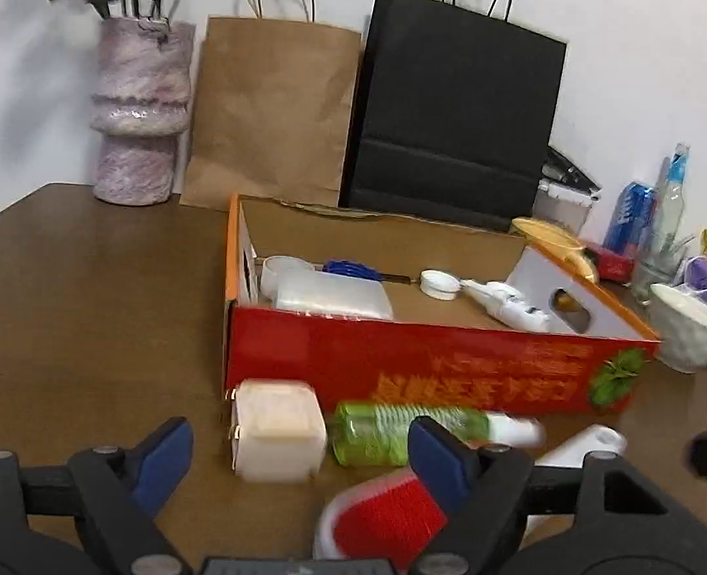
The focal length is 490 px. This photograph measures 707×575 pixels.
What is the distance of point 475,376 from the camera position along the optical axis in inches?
11.86

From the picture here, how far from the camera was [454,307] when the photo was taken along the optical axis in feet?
1.596

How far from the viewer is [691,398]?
0.419 m

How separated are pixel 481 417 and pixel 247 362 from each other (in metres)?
0.138

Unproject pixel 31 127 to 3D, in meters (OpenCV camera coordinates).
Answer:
(-0.487, -0.255, 0.604)

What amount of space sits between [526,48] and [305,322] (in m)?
0.508

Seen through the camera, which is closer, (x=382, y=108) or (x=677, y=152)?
(x=382, y=108)

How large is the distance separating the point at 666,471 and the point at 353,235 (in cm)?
36.2

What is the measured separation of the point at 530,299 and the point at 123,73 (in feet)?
1.737

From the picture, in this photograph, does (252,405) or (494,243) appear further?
(494,243)

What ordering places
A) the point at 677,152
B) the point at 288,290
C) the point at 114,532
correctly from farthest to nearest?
the point at 677,152, the point at 288,290, the point at 114,532

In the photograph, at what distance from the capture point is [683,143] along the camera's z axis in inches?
29.18

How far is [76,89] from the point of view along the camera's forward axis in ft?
1.953

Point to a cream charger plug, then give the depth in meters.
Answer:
[278, 431], 0.224 meters

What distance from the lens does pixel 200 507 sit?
0.207m

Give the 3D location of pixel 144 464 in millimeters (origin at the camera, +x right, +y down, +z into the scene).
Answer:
(-48, 41, 102)

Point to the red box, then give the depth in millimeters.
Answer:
(434,362), 289 millimeters

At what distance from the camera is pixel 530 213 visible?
64.2 centimetres

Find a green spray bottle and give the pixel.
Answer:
(401, 431)

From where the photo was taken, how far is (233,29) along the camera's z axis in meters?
0.567
